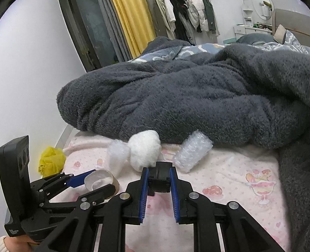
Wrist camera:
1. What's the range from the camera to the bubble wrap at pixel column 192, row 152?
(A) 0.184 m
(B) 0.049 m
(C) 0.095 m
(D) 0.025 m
(A) 0.184 m
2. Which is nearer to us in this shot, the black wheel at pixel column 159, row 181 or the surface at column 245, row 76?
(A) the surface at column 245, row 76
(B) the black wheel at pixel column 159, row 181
(B) the black wheel at pixel column 159, row 181
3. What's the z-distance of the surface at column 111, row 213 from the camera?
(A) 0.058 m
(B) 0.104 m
(A) 0.058 m
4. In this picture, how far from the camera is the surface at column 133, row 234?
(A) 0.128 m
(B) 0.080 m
(A) 0.128 m
